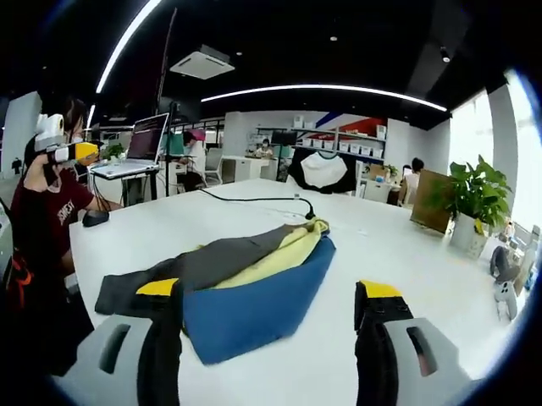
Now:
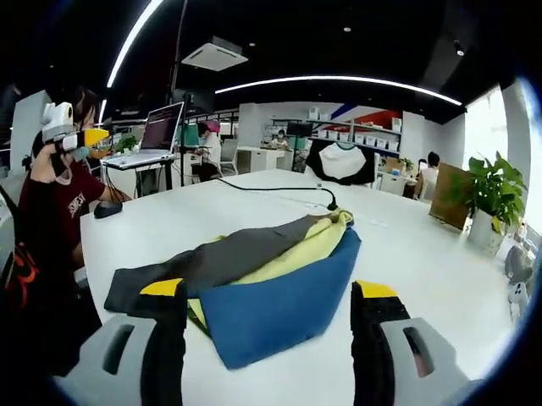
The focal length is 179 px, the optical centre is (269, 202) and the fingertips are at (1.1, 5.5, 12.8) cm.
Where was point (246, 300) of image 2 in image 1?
[221, 304]
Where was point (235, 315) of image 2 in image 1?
[211, 317]
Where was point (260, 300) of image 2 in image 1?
[232, 303]
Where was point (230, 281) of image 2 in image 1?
[208, 286]
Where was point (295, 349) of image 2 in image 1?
[265, 348]
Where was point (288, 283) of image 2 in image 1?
[261, 289]
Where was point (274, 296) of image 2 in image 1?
[248, 300]
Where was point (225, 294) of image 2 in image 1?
[203, 298]
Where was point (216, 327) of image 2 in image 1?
[193, 328]
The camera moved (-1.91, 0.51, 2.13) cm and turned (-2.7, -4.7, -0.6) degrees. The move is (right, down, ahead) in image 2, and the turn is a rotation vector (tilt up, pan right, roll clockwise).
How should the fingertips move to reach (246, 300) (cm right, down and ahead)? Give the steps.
Same point in image 1: (221, 304)
Lens distortion: too large to triangulate
Estimated depth ~ 16.6 cm
Right of the camera ~ -2.4 cm
Down from the camera ~ 10.3 cm
Offset = (right, down, depth) - fingertips = (-2.4, 10.3, 16.6) - (1.1, 5.5, 12.8) = (-3.5, 4.8, 3.8) cm
Between the fingers? no
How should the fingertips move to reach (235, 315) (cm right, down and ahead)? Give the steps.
Same point in image 1: (211, 317)
Lens distortion: too large to triangulate
Estimated depth ~ 14.9 cm
Right of the camera ~ -3.4 cm
Down from the camera ~ 11.3 cm
Offset = (right, down, depth) - fingertips = (-3.4, 11.3, 14.9) - (1.1, 5.5, 12.8) = (-4.5, 5.8, 2.1) cm
Between the fingers? no
